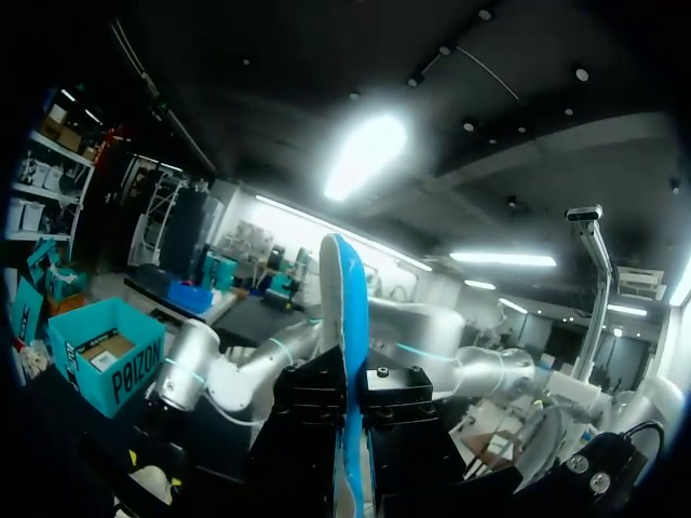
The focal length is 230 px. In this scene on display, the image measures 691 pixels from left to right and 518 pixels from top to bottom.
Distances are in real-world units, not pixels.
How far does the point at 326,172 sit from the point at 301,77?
2.57 m

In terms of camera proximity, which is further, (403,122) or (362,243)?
(362,243)

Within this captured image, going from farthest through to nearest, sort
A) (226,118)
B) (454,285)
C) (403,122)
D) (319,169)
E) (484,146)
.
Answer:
(454,285) > (319,169) > (226,118) > (403,122) > (484,146)

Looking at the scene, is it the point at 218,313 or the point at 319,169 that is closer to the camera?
the point at 218,313

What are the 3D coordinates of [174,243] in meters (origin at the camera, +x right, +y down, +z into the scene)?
(-1.468, -0.189, 1.451)

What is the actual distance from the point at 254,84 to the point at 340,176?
197.4 cm

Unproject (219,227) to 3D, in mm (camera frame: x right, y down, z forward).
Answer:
(-3845, -1130, 5736)

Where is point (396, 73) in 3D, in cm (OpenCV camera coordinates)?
(43.4, -189.5, 162.0)

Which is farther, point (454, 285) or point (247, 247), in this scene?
point (454, 285)

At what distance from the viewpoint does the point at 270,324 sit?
1646 mm

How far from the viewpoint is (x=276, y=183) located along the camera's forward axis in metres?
5.76

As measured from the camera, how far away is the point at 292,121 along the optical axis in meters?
3.00

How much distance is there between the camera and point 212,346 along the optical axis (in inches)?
15.37

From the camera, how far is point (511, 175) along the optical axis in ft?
7.96

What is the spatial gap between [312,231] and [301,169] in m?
2.02

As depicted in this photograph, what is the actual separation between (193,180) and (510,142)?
6631 millimetres

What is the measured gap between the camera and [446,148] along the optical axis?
250.0cm

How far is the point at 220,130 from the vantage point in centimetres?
358.4

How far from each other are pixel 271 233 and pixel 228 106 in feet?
12.72

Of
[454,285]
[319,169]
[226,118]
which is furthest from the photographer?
[454,285]

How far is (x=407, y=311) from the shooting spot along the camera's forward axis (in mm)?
420

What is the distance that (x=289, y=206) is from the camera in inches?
231.84

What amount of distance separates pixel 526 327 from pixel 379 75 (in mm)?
7678
